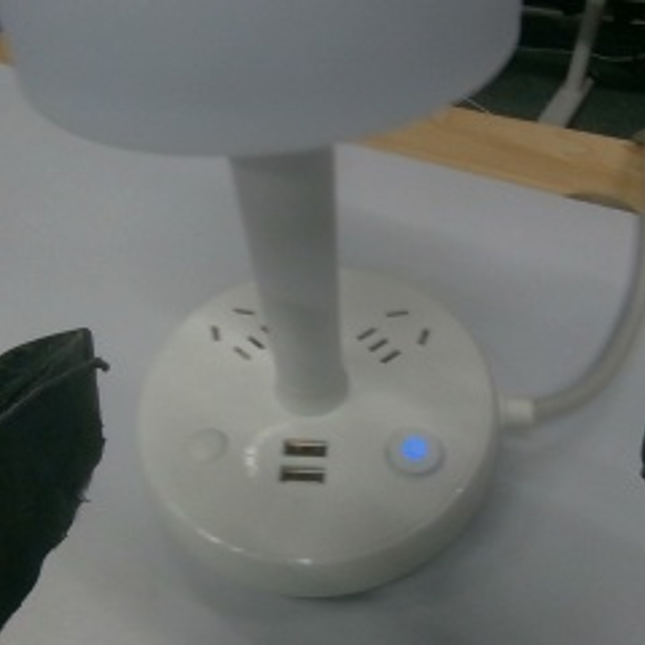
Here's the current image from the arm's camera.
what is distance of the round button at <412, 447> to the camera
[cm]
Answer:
17
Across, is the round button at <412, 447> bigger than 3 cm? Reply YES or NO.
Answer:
NO.
